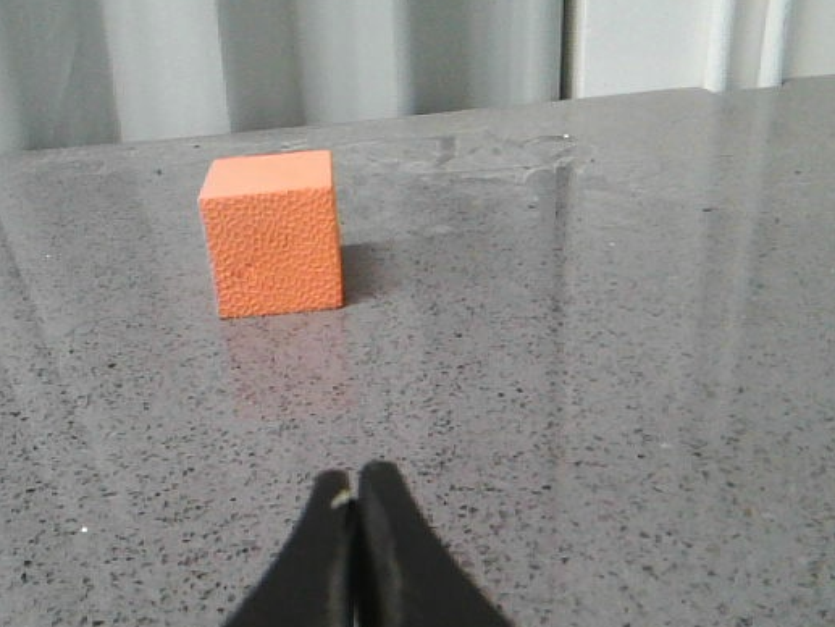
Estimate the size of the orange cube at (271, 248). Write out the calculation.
True size: about 7.9 cm
Edge pixels: (263, 156), (278, 312)
Apparent size = sqrt((278 - 263)^2 + (312 - 156)^2) = 157 px
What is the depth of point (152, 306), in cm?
39.1
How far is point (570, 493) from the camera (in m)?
0.242
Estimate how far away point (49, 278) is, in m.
0.435
